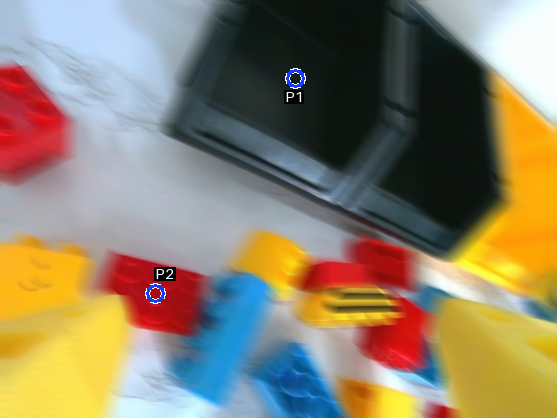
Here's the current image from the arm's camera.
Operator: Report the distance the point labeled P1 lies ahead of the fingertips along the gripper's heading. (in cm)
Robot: Roughly 23.3 cm.
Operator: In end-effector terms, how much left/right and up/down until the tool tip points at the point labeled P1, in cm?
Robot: Right: 1.0 cm / up: 2.6 cm.
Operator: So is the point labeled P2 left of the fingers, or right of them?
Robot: Left.
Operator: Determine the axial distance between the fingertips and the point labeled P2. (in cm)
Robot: Roughly 5.4 cm.
